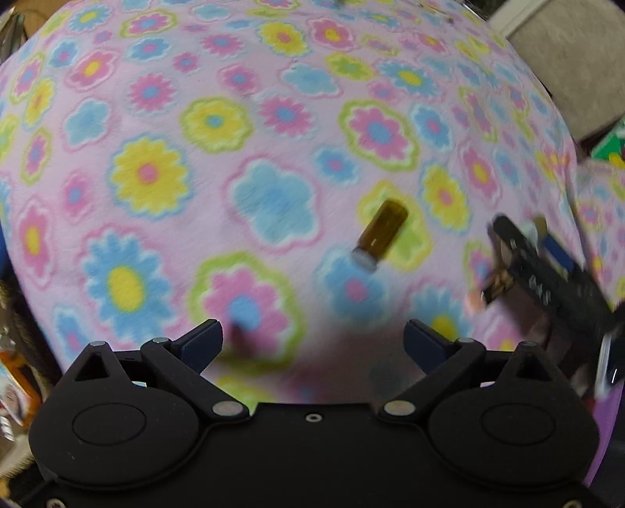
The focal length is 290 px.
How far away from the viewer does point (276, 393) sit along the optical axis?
0.555ft

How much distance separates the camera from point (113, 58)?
181 mm

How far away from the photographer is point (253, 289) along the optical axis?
0.585 ft

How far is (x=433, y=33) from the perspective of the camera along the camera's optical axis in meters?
0.338

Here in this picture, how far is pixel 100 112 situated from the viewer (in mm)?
168

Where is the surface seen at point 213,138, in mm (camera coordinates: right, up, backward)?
(-74, 85, -191)

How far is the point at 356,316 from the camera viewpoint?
0.636ft

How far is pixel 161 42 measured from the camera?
0.651 ft

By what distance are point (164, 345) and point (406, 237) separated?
183 millimetres

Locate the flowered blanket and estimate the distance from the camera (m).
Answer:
(274,156), 0.202 m

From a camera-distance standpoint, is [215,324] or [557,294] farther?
[557,294]

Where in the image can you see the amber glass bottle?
(378, 235)

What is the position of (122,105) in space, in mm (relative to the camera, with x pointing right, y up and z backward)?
(-156, 121, -174)

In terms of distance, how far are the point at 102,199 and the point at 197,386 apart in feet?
0.530

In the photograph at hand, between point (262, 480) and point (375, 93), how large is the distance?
295 millimetres

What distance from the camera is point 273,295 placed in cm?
18.1

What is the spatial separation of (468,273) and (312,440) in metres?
0.222

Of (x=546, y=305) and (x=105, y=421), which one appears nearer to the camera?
(x=105, y=421)

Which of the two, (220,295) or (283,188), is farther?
(283,188)
